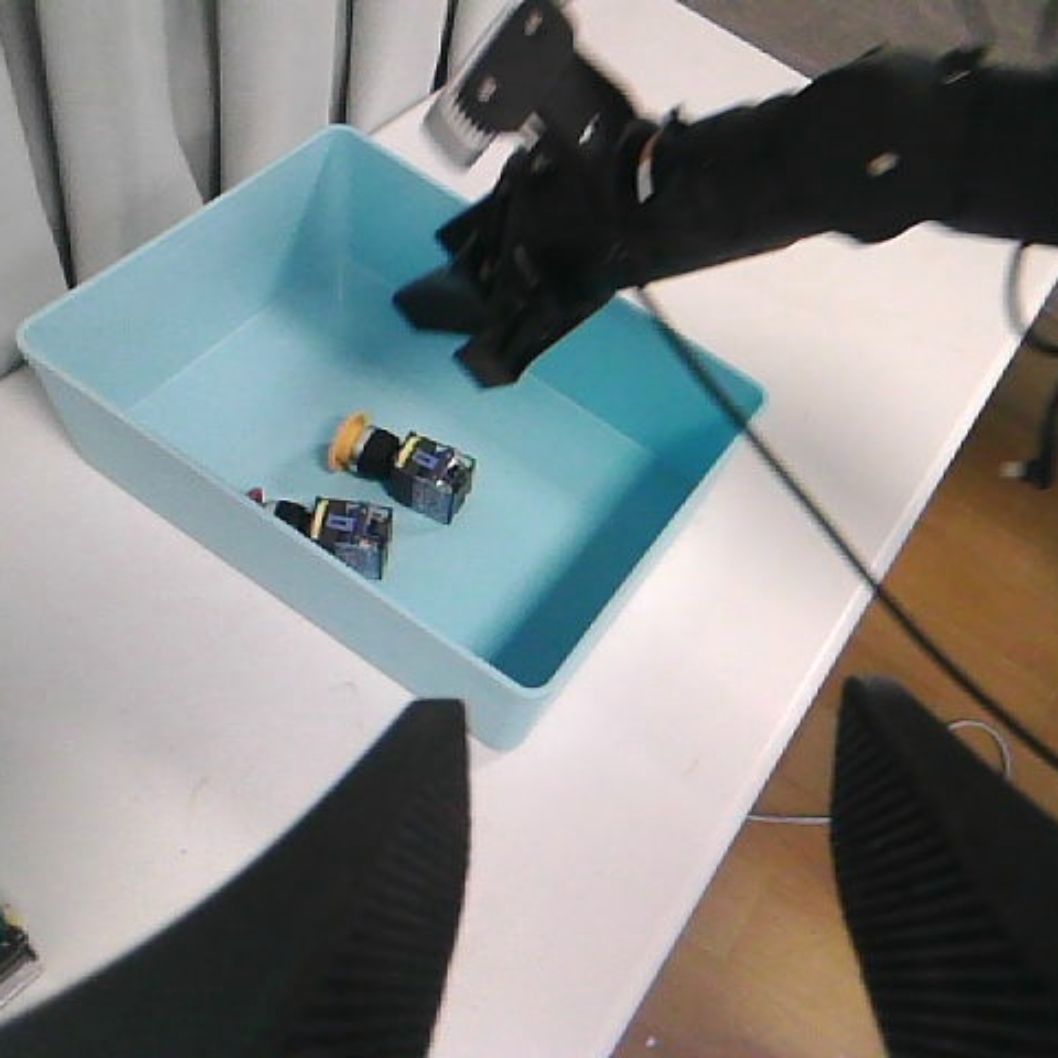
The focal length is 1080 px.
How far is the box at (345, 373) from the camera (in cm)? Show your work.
Real size ≈ 31.8 cm
Edge pixels: (156, 241), (636, 578)
Apparent size = sqrt((636 - 156)^2 + (578 - 241)^2) = 586 px
Depth = focal length * real size / apparent size = 1080 * 31.8 / 586 = 58.6 cm
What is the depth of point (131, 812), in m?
0.516
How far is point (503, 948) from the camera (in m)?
0.523
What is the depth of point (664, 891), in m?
0.557
